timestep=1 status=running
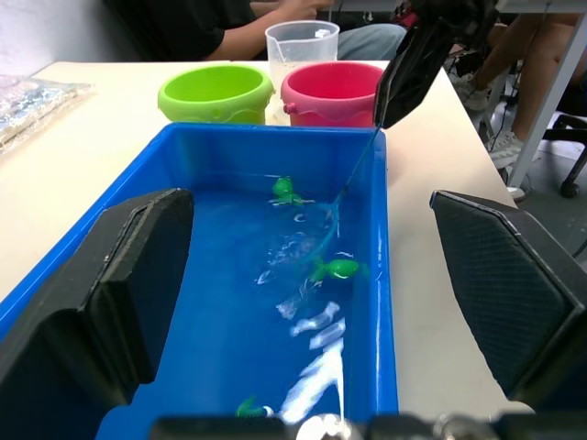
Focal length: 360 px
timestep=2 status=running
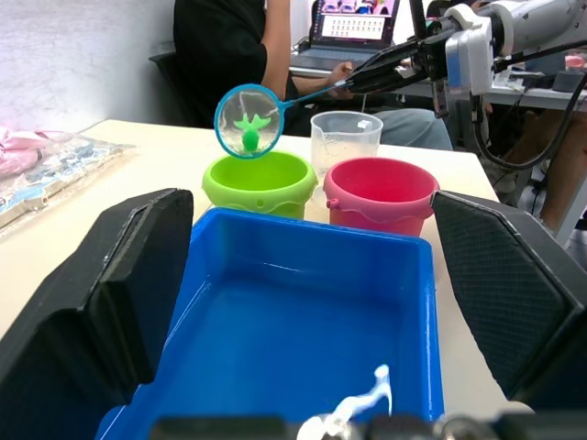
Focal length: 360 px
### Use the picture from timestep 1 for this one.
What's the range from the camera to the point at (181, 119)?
337 mm.

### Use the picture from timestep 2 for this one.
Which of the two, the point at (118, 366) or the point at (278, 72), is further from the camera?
The point at (278, 72).

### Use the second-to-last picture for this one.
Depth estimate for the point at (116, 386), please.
64 mm.

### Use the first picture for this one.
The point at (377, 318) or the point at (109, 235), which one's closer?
The point at (109, 235).

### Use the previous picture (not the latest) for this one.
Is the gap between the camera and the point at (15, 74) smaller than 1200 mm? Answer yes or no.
Yes.

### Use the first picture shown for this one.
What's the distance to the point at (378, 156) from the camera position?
241 mm.

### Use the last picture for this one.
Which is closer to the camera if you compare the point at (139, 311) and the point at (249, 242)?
The point at (139, 311).

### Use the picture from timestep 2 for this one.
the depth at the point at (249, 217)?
316 mm.

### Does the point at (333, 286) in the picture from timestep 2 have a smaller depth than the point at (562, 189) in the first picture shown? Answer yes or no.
Yes.

